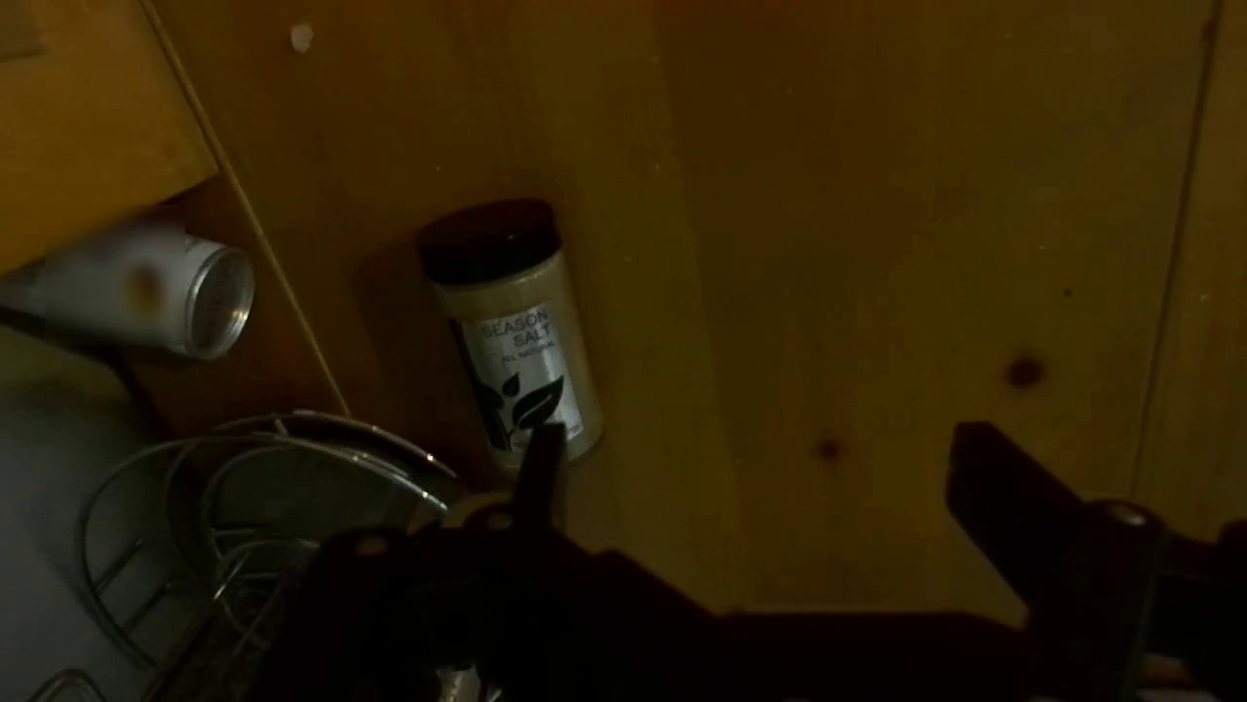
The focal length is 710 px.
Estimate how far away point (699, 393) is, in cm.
27.7
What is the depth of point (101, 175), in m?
0.202
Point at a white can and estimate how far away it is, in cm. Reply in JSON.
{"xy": [153, 289], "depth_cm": 22.9}
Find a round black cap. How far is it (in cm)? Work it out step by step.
Pixel: (491, 240)
Endpoints: (421, 257), (555, 226)
Apparent span = √((555 − 421)² + (257 − 226)²) = 138 px
Actual span ≈ 4.3 cm
Distance from the camera = focal length × actual span ÷ apparent span = 710 × 4.3 ÷ 138 = 22.1 cm
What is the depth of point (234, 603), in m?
0.311
